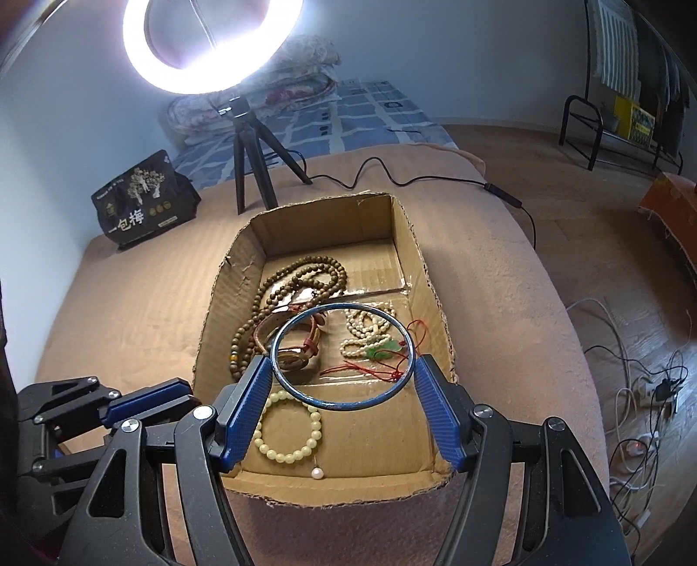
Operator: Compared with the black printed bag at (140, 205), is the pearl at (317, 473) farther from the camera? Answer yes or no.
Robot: No
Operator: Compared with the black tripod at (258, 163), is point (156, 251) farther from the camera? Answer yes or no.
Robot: Yes
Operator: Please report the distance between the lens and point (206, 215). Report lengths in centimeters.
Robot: 43.8 centimeters
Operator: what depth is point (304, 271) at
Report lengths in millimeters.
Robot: 271 millimeters
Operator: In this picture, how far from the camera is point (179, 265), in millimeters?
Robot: 360 millimeters
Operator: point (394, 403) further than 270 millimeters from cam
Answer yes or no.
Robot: No
